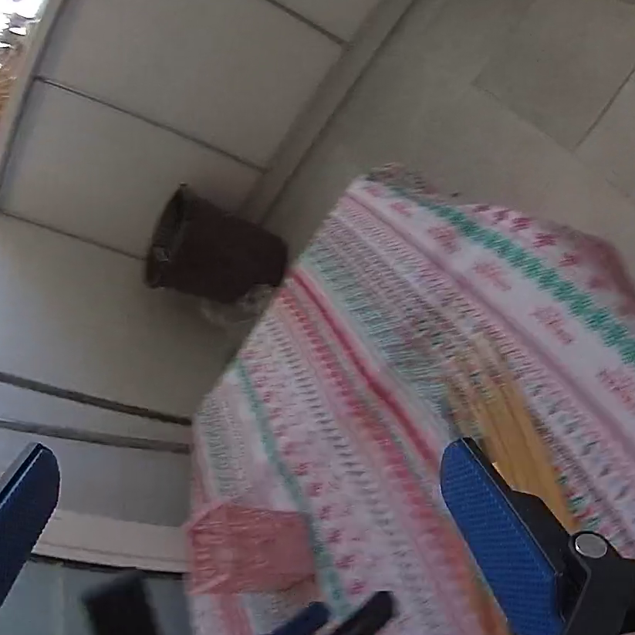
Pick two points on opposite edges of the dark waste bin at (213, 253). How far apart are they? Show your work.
True size ≈ 21.7 cm
Opposite edges: (193, 298), (238, 216)
Apparent size = √((238 - 193)² + (298 - 216)²) = 94 px
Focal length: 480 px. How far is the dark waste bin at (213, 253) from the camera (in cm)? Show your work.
Depth = focal length · true size / apparent size = 480 · 21.7 / 94 = 110.8 cm
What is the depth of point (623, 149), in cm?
45.1
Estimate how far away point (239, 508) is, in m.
0.40
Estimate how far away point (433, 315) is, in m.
0.37
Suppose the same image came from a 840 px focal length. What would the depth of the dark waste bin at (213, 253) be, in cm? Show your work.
Depth = focal length · true size / apparent size = 840 · 21.7 / 94 = 193.9 cm
